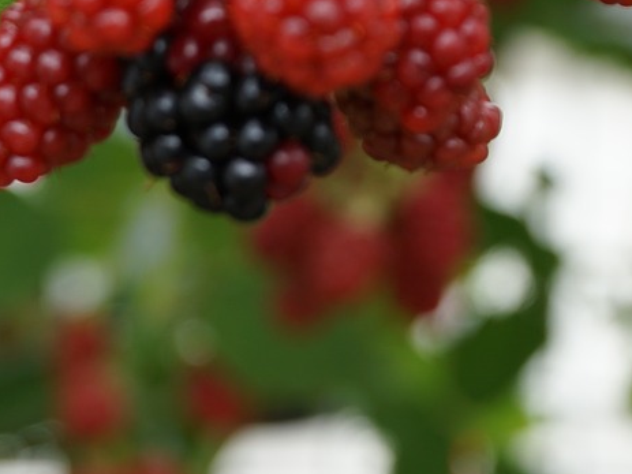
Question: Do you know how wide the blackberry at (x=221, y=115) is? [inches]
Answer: 0.9

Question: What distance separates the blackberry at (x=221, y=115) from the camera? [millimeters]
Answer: 273

